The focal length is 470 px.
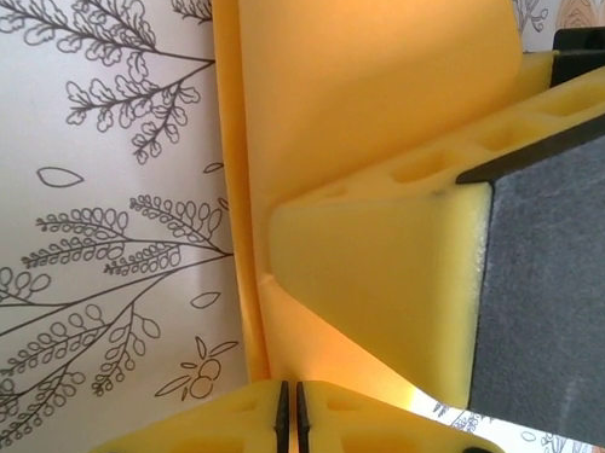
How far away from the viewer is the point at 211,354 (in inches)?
3.91

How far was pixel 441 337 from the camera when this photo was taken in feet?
0.213

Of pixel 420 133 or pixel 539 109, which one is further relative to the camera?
pixel 420 133

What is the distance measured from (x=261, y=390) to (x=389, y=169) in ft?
0.146

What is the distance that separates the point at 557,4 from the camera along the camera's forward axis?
179 mm

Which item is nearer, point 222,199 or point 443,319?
point 443,319

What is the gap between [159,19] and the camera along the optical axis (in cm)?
8.7

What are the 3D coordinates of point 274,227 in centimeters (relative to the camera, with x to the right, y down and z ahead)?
(-0.5, 0.0, 8.8)

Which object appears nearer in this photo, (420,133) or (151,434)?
(151,434)

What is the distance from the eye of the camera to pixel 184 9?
8.9cm

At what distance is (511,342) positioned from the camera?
63 millimetres

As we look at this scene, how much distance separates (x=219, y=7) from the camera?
0.300ft

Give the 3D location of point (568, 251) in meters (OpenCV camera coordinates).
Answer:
(0.033, 0.003, 0.059)

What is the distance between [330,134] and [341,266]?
29 millimetres

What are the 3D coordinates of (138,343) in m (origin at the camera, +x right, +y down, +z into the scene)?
(-0.032, 0.023, 0.089)

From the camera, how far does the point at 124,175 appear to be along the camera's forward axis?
0.279ft

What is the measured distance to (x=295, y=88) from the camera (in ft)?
0.288

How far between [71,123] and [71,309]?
32 mm

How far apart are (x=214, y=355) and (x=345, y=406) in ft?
0.111

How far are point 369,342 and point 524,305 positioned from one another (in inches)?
0.95
